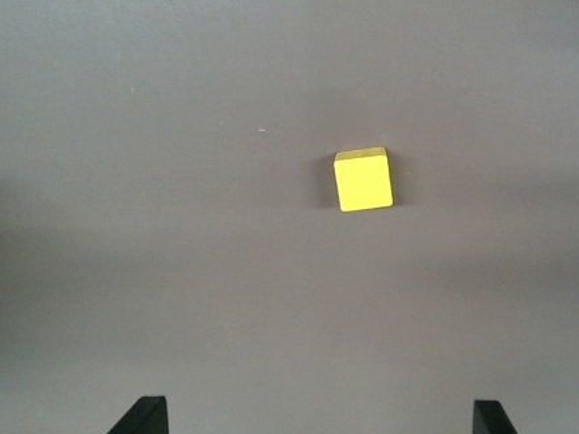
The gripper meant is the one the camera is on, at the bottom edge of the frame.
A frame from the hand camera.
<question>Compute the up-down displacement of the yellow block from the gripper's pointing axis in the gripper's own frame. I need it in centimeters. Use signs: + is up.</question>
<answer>6.1</answer>
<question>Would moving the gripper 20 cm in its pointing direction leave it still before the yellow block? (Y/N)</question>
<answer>Y</answer>
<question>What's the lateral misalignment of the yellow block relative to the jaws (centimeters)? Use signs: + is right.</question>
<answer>1.8</answer>
